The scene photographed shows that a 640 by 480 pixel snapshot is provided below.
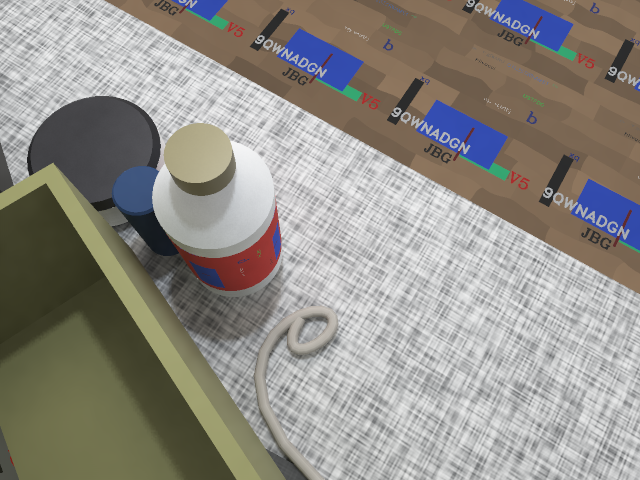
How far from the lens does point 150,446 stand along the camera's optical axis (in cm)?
32.3

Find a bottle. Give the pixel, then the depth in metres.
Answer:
(219, 210), 0.259 metres

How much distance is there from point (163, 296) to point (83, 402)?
0.254 ft

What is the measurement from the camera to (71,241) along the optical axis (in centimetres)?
30.2

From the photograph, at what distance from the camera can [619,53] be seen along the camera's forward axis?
52.82 inches

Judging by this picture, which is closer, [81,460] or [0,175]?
[81,460]

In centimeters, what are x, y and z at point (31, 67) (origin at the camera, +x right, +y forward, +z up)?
(-21.7, 41.7, 13.0)

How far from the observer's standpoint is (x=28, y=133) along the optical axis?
39.7 centimetres

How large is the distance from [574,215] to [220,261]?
1084 millimetres

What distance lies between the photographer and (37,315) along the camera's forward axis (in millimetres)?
343

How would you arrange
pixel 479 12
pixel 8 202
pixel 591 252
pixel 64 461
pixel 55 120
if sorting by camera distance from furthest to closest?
pixel 479 12 → pixel 591 252 → pixel 55 120 → pixel 64 461 → pixel 8 202

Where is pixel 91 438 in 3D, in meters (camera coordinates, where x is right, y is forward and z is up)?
(-0.134, 0.324, -0.116)

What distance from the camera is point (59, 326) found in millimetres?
346

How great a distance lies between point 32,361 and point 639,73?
4.722 feet

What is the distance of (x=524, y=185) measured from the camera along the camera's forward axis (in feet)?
3.980

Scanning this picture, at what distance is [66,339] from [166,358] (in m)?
0.152

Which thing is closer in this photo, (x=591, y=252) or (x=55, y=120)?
(x=55, y=120)

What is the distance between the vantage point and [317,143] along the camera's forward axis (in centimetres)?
39.8
